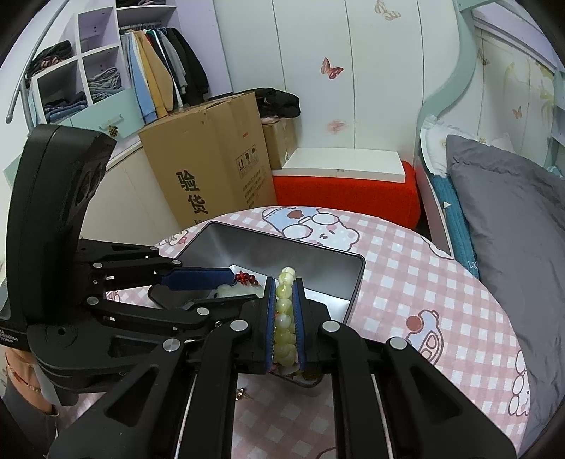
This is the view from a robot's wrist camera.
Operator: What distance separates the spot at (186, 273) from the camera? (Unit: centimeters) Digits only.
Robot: 14.5
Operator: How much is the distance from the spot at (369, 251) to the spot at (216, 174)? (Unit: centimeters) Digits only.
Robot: 66.9
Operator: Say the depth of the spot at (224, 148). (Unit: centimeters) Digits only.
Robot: 68.8
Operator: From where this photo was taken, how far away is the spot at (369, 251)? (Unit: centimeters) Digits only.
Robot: 22.2
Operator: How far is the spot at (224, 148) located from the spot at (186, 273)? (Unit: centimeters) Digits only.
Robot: 63.6
